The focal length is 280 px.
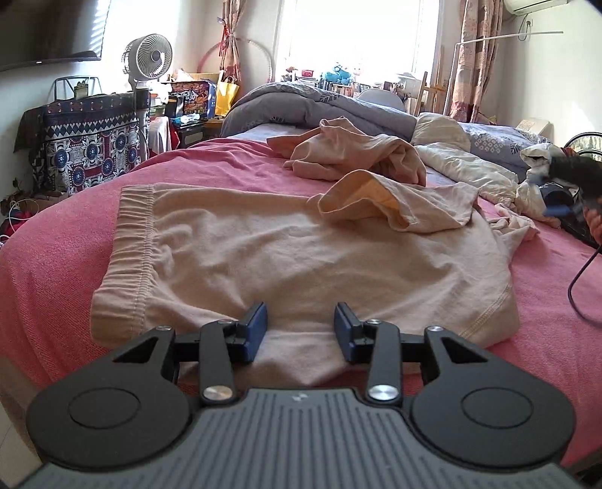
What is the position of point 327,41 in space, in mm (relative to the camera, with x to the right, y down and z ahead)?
(274, -2212, 2468)

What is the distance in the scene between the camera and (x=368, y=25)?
2.30 metres

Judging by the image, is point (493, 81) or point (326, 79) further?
point (326, 79)

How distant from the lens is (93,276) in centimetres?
14.2

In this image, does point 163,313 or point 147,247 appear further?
point 147,247

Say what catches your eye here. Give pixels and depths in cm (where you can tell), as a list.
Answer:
- beige sweatshirt [301,256]
- fan [149,53]: 96.1 cm
- grey duvet [312,109]: 100.8 cm
- patterned covered stand [87,139]: 90.7 cm
- pink bedcover [68,248]: 15.5 cm

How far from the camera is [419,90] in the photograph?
6.998 ft

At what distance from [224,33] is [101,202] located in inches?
99.19

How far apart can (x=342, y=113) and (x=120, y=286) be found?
107.4 centimetres

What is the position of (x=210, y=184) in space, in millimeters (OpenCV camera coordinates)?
(-112, -74, 326)

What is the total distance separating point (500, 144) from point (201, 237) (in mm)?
1327

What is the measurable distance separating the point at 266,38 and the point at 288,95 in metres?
1.63

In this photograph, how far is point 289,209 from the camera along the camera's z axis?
0.753 ft

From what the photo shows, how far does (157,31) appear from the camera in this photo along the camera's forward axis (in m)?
1.38

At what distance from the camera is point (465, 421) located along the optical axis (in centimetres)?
4.5

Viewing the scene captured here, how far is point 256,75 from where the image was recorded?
7.172 feet

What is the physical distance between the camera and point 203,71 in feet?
7.07

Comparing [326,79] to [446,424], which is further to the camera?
[326,79]
